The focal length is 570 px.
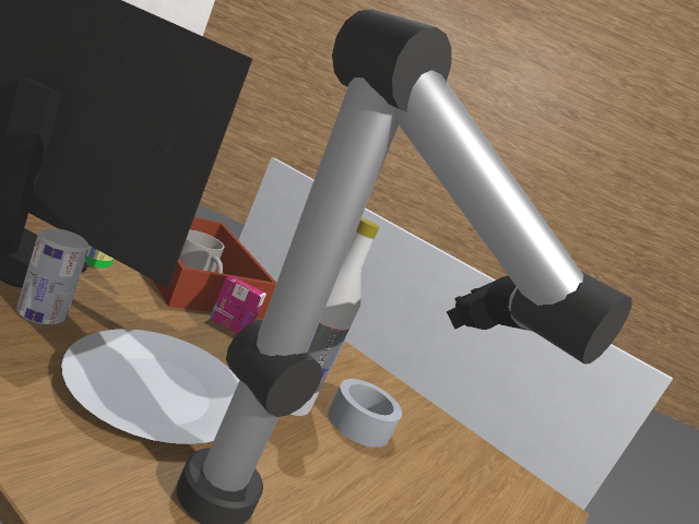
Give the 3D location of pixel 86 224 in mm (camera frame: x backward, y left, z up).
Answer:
(-870, 408, 58)

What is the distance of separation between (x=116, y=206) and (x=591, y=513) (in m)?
2.284

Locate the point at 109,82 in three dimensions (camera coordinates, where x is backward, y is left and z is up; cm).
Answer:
(-82.1, 35.0, 26.2)

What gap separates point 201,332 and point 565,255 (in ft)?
2.093

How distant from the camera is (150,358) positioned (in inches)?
31.67

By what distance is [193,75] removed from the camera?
2.598 ft

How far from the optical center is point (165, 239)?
845mm

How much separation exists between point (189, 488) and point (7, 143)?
0.607 m

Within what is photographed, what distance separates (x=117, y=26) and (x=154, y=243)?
31.5 centimetres

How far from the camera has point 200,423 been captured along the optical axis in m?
0.716

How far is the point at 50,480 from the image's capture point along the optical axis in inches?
21.42

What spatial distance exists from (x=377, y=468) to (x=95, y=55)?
0.719 metres

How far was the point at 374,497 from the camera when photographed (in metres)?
0.746

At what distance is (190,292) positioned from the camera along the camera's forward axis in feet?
3.263

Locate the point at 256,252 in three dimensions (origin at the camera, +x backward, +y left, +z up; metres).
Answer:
(-1.656, 0.273, 0.027)

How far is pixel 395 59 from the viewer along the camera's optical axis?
0.436 meters

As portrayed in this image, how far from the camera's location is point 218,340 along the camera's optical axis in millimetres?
952

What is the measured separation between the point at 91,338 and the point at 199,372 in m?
0.156
